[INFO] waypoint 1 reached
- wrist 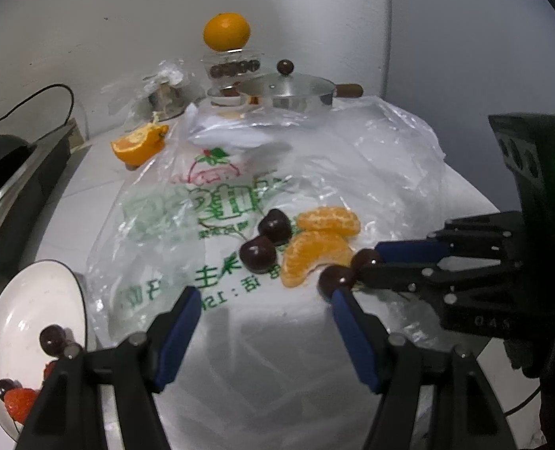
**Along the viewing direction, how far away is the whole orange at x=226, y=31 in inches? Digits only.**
13.5

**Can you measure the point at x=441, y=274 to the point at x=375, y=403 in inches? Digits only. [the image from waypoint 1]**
3.6

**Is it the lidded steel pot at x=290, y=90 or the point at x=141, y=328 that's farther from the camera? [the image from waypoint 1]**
lidded steel pot at x=290, y=90

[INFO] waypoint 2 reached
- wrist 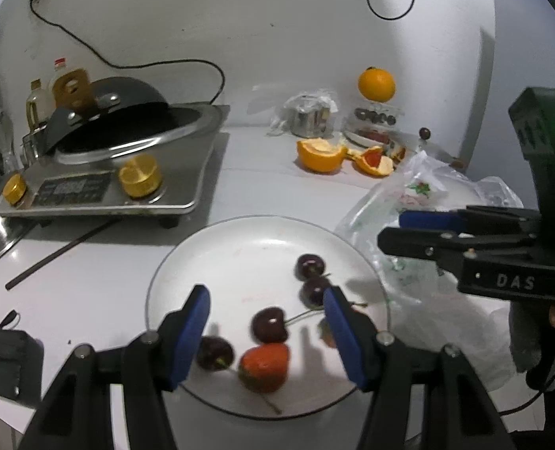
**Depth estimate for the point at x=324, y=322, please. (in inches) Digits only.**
6.9

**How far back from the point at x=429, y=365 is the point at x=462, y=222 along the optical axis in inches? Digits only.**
3.2

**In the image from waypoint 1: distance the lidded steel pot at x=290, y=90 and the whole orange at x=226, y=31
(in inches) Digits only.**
7.6

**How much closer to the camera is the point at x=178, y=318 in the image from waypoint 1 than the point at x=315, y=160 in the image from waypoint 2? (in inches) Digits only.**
12.0

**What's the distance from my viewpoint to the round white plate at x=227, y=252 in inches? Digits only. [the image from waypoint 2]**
8.9

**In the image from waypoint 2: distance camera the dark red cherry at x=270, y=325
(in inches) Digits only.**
6.0

